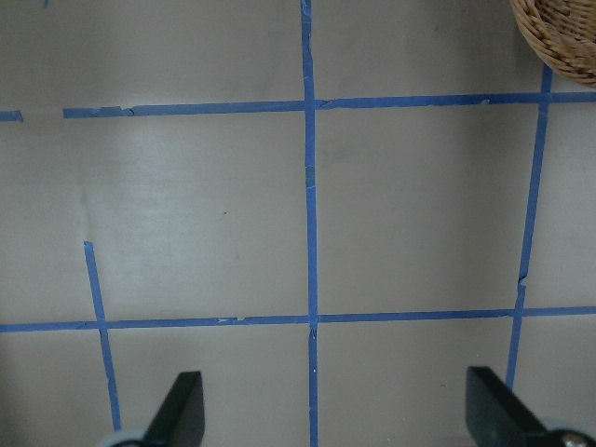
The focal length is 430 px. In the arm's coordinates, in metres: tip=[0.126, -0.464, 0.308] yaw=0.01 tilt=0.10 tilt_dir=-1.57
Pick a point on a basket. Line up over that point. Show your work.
Basket: pixel (570, 47)
Going straight down, the gripper lands at: (311, 216)
Gap right in the picture ~ 0.235 m
Gap up in the picture ~ 0.159 m
Picture right, in the arm's axes = (cos(yaw), sin(yaw)) = (cos(0.01), sin(0.01)) = (1.000, 0.010)
Picture up, in the arm's axes = (-sin(yaw), cos(yaw)) = (-0.010, 1.000)
Move = gap right * picture right + gap up * picture up = 0.235 * (1.000, 0.010) + 0.159 * (-0.010, 1.000) = (0.233, 0.161) m
Goal = tip + move = (0.126, -0.464) + (0.233, 0.161) = (0.359, -0.303) m
Length of the move = sqrt(0.233**2 + 0.161**2) = 0.283 m
Lined up already (within 0.02 m)? 0.283 >= 0.02, so no
